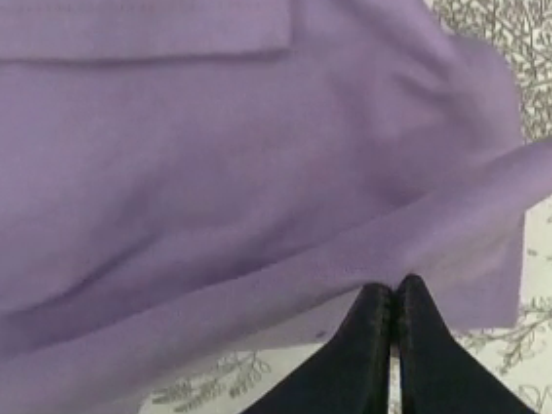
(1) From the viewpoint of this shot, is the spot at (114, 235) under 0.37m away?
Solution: Yes.
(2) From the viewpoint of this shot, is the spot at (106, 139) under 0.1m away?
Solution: No.
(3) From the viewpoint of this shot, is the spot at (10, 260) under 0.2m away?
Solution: No.
